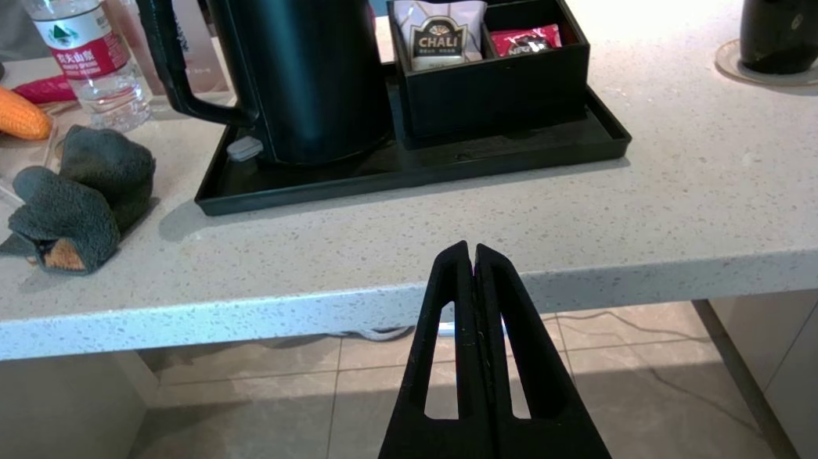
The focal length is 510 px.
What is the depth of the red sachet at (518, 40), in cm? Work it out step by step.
Real size ≈ 6.3 cm
Edge pixels: (494, 44), (559, 35)
Size in the image = √((559 − 494)² + (44 − 35)²) = 66 px
Depth = focal length × real size / size in the image = 510 × 6.3 / 66 = 48.7 cm
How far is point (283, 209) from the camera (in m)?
0.427
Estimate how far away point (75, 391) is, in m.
1.165
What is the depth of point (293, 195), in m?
0.424
